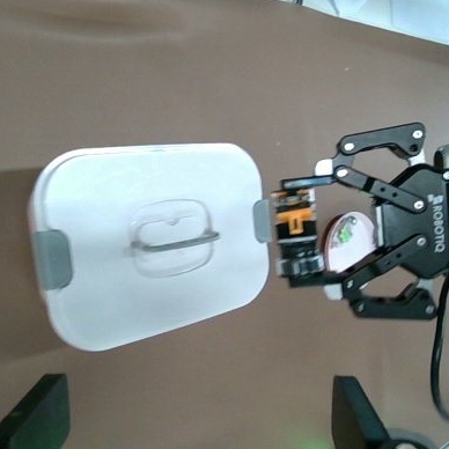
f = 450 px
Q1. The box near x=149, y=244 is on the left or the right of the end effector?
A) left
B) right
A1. A)

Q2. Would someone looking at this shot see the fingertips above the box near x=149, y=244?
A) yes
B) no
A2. B)

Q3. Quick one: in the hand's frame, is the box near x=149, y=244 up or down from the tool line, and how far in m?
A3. up by 0.010 m

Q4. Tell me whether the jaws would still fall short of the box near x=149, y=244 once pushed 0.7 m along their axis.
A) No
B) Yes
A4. A)

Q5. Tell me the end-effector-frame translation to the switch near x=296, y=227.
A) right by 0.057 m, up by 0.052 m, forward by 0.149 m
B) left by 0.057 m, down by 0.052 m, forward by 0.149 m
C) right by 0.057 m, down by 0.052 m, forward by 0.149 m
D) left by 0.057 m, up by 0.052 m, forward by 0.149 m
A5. A)

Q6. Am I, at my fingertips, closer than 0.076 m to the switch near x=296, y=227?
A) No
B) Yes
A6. A)

